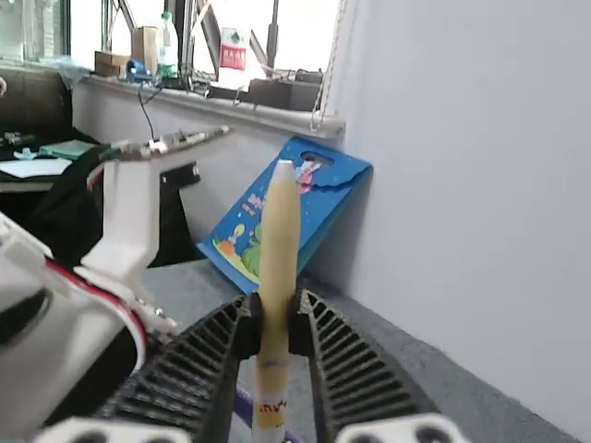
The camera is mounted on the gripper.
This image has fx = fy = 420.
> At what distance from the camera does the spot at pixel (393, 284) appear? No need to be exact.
60 cm from the camera.
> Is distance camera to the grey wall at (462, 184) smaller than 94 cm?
yes
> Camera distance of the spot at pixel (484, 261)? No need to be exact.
49 cm.
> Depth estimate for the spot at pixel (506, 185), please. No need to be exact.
Depth: 47 cm.
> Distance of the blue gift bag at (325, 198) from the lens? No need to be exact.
Estimated at 61 cm.
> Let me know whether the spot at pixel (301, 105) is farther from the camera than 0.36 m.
yes
